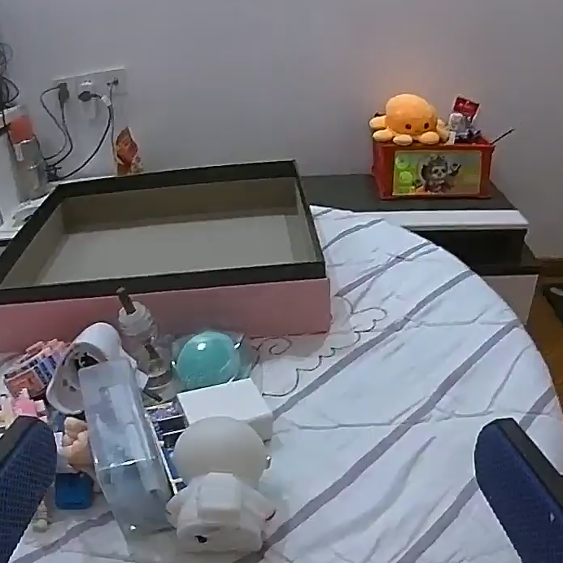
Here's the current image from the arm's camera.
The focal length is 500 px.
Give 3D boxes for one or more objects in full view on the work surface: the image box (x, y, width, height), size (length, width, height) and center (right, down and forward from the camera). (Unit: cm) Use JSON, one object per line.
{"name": "clear plastic case", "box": [79, 360, 96, 174], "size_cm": [7.9, 3.4, 5.5], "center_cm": [-8.1, 9.1, 24.9]}

